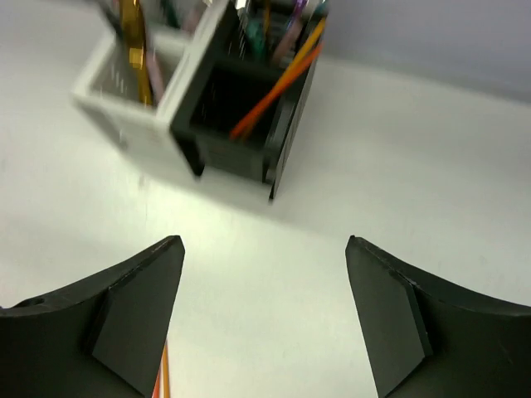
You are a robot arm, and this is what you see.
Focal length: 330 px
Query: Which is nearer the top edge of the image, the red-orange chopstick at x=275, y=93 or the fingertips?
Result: the red-orange chopstick at x=275, y=93
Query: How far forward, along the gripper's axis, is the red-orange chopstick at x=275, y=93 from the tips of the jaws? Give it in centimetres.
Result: 20.3
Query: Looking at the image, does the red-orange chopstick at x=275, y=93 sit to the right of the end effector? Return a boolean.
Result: true
